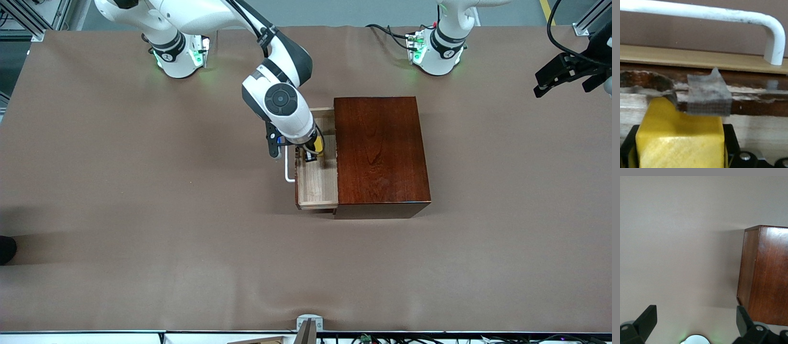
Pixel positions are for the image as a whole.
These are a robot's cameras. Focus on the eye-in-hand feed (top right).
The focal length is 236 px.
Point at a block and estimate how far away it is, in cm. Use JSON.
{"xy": [679, 152], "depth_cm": 12.3}
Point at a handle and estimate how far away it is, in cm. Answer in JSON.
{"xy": [647, 7], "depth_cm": 12.4}
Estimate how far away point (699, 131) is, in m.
0.12
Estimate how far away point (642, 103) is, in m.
0.17
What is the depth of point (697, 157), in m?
0.12
